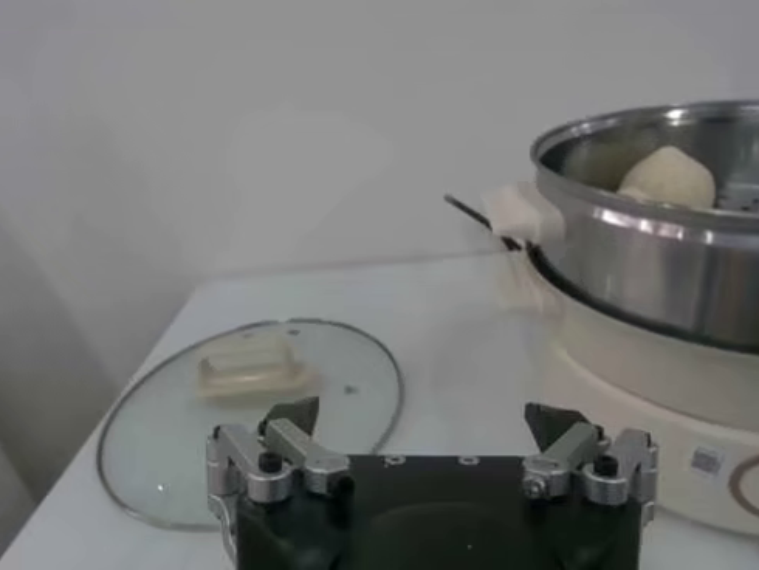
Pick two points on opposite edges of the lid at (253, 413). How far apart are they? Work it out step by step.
Actual span ≈ 28.5 cm
Endpoints: (104, 486), (386, 349)
Apparent span = √((386 − 104)² + (486 − 349)²) = 314 px
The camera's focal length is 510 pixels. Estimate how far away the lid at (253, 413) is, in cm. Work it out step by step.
Distance = focal length × actual span / apparent span = 510 × 28.5 / 314 = 46.3 cm
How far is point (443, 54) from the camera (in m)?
0.598
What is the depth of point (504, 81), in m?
0.615
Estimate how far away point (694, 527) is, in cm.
34.1
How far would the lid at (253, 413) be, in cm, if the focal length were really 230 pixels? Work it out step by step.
Distance = focal length × actual span / apparent span = 230 × 28.5 / 314 = 20.9 cm
